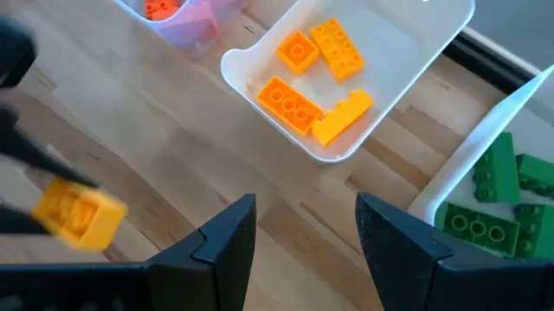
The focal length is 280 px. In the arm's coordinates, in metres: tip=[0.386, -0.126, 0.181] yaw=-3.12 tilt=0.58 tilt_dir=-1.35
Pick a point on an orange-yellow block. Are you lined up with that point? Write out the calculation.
Orange-yellow block: at (299, 112)
Spot straight below the gripper: (315, 210)
Error right in the image ≈ -0.014 m
Error up in the image ≈ 0.098 m
Image right, in the arm's axes = (cos(yaw), sin(yaw)) = (cos(-3.12), sin(-3.12)) = (-1.000, -0.022)
Image up, in the arm's axes = (-sin(yaw), cos(yaw)) = (0.022, -1.000)
Move = error right × image right + error up × image up = -0.014 × (-1.000, -0.022) + 0.098 × (0.022, -1.000) = (0.016, -0.098) m
New position = tip + move = (0.386, -0.126) + (0.016, -0.098) = (0.402, -0.224) m
Distance to move = √(0.016² + (-0.098)²) = 0.099 m
Lined up (within 0.02 m)? 0.099 ≥ 0.02, so no
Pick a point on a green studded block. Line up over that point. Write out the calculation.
Green studded block: at (535, 169)
Spot straight below the gripper: (315, 210)
Error right in the image ≈ 0.199 m
Error up in the image ≈ 0.036 m
Image right, in the arm's axes = (cos(yaw), sin(yaw)) = (cos(-3.12), sin(-3.12)) = (-1.000, -0.022)
Image up, in the arm's axes = (-sin(yaw), cos(yaw)) = (0.022, -1.000)
Move = error right × image right + error up × image up = 0.199 × (-1.000, -0.022) + 0.036 × (0.022, -1.000) = (-0.198, -0.040) m
New position = tip + move = (0.386, -0.126) + (-0.198, -0.040) = (0.188, -0.166) m
Distance to move = √((-0.198)² + (-0.040)²) = 0.202 m
Lined up before moving (within 0.02 m)? 0.202 ≥ 0.02, so no
